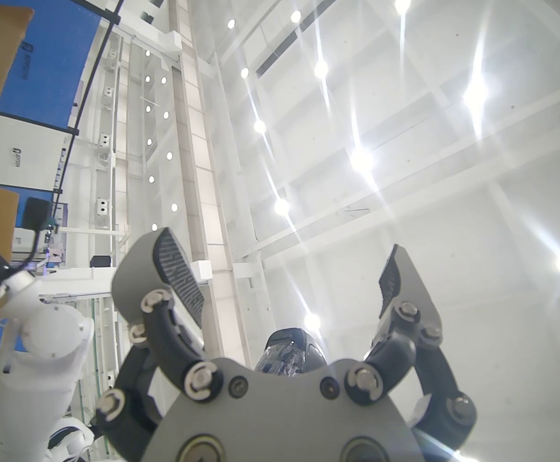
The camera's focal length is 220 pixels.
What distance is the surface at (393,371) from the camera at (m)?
0.06 meters
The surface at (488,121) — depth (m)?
3.25 meters
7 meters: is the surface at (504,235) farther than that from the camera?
nope
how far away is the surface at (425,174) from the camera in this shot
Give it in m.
3.89 meters
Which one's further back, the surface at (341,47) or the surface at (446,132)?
the surface at (341,47)
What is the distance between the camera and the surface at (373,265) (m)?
4.07 meters
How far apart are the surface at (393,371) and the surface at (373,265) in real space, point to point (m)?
4.41 meters
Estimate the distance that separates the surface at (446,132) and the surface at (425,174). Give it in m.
0.78 meters
